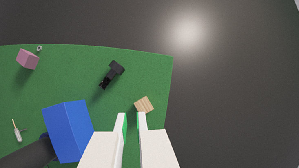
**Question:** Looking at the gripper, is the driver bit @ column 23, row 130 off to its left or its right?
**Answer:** Left

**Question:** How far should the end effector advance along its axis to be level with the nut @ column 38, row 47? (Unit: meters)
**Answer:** ~0.223 m

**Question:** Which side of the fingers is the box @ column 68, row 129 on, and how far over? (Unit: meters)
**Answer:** Left 0.121 m

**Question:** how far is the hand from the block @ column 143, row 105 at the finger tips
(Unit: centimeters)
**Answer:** ~14.9 cm

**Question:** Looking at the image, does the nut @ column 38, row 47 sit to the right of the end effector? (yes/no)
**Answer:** No

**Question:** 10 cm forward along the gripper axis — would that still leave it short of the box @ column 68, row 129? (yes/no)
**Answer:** No

